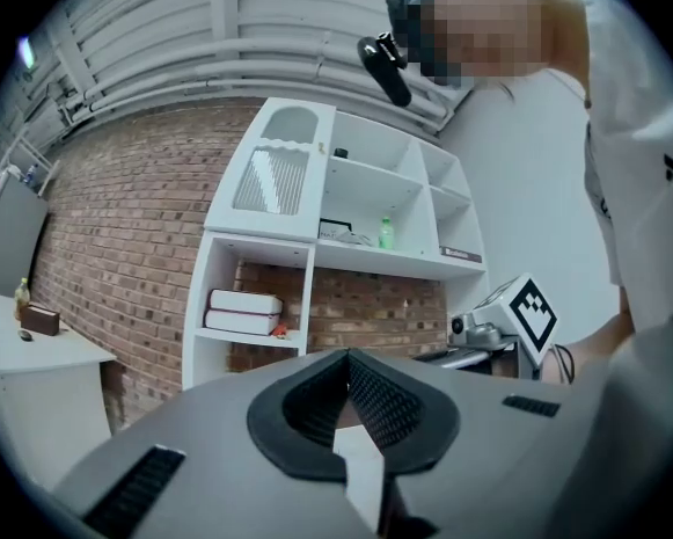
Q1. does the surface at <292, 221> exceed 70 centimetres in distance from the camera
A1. no

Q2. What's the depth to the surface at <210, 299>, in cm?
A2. 40.2 centimetres

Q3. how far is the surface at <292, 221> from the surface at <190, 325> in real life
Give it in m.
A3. 0.357 metres

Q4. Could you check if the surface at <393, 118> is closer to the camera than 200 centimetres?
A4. yes

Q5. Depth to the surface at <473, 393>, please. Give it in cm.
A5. 4.5 centimetres

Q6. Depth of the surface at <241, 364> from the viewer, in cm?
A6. 59.8 centimetres

